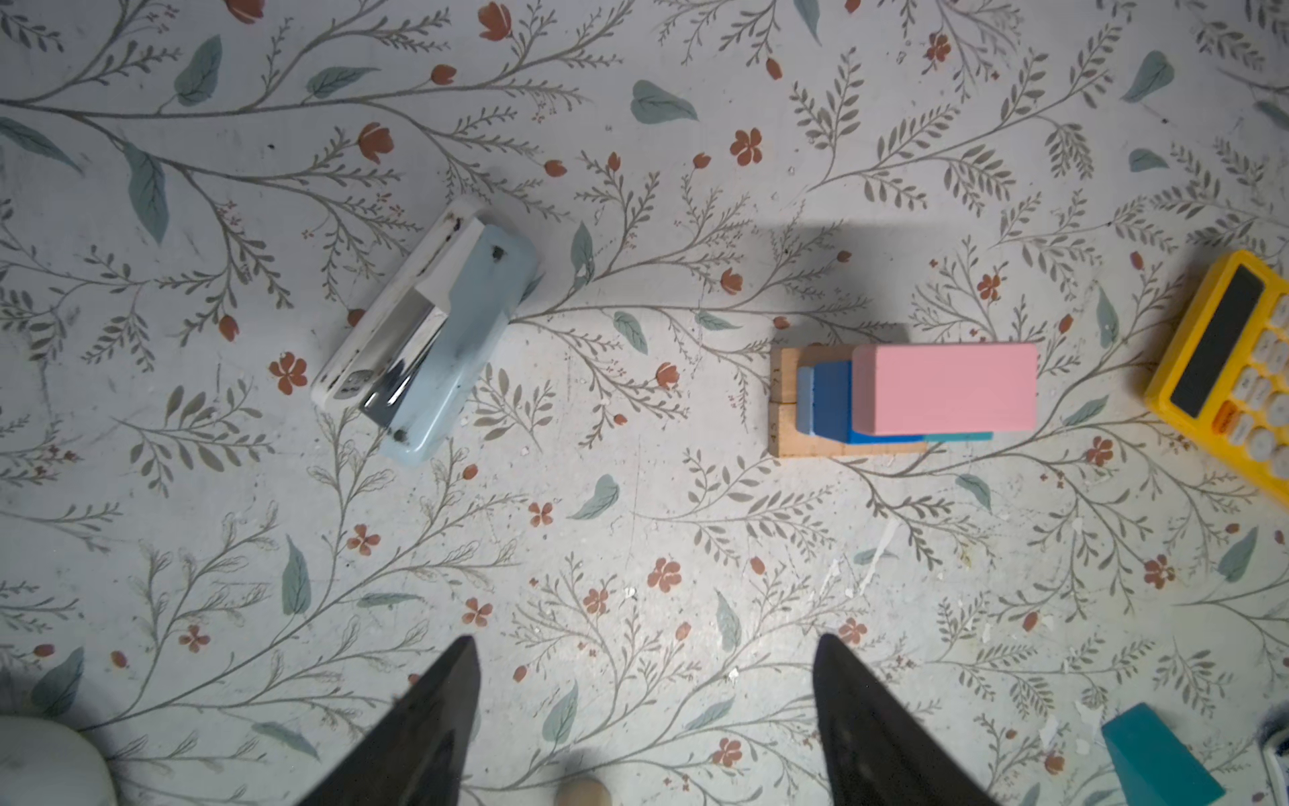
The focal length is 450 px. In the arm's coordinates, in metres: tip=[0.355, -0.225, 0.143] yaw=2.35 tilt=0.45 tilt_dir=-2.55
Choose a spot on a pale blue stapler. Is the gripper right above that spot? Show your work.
Pale blue stapler: at (432, 341)
Spot straight below the gripper: (617, 506)
Offset right in the picture ≈ -0.076 m
Offset up in the picture ≈ 0.072 m
Picture right, in the arm's axes = (cos(yaw), sin(yaw)) = (cos(2.35), sin(2.35)) = (-0.703, 0.711)
Picture up, in the arm's axes = (-sin(yaw), cos(yaw)) = (-0.711, -0.703)
Move = offset right × picture right + offset up × picture up = -0.076 × (-0.703, 0.711) + 0.072 × (-0.711, -0.703) = (0.002, -0.105) m
Goal = tip + move = (0.355, -0.225) + (0.002, -0.105) = (0.357, -0.330) m
Distance to move = √(0.002² + (-0.105)²) = 0.105 m
Lined up (within 0.02 m)? 0.105 ≥ 0.02, so no
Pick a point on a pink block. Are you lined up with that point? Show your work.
Pink block: at (945, 387)
Spot straight below the gripper: (617, 506)
Offset right in the picture ≈ 0.110 m
Offset up in the picture ≈ 0.053 m
Picture right, in the arm's axes = (cos(yaw), sin(yaw)) = (cos(2.35), sin(2.35)) = (-0.703, 0.711)
Picture up, in the arm's axes = (-sin(yaw), cos(yaw)) = (-0.711, -0.703)
Move = offset right × picture right + offset up × picture up = 0.110 × (-0.703, 0.711) + 0.053 × (-0.711, -0.703) = (-0.115, 0.041) m
Goal = tip + move = (0.355, -0.225) + (-0.115, 0.041) = (0.240, -0.184) m
Distance to move = √((-0.115)² + 0.041²) = 0.122 m
Lined up (within 0.02 m)? 0.122 ≥ 0.02, so no
